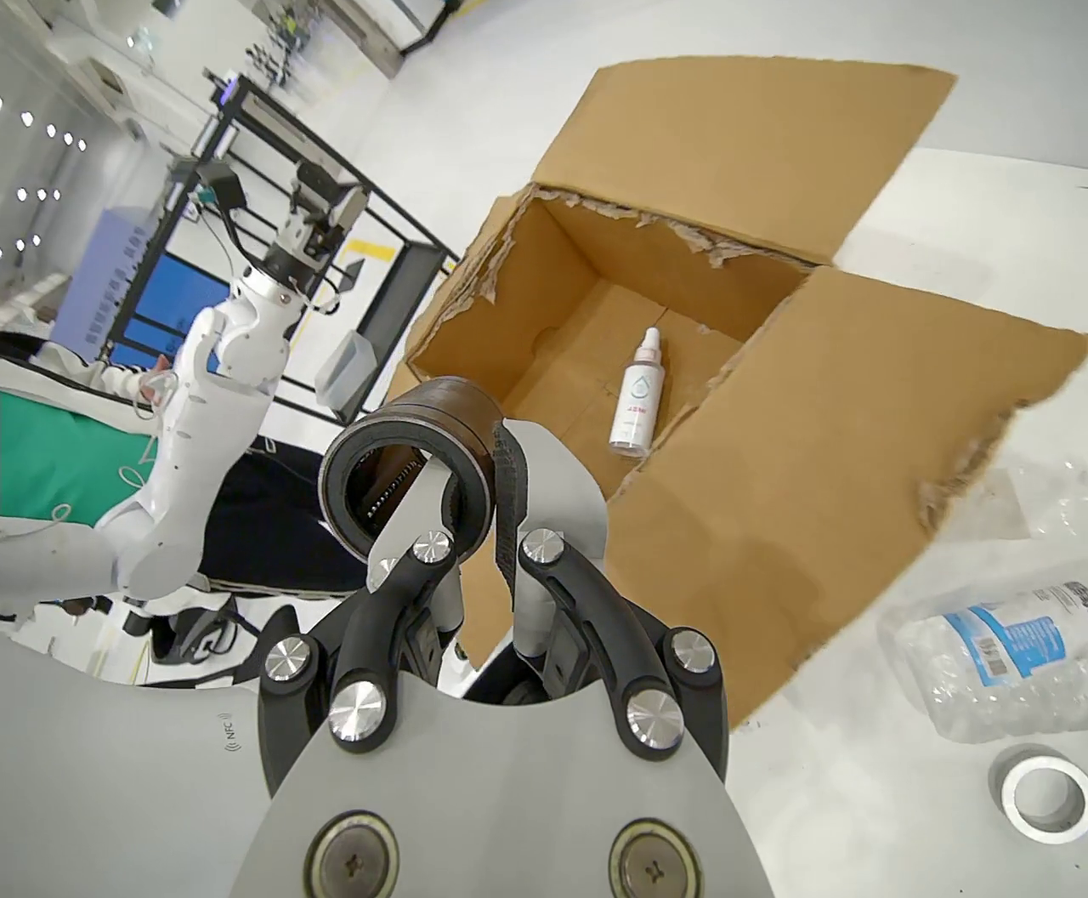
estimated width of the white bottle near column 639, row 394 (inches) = 1.6
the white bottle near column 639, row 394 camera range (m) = 0.406
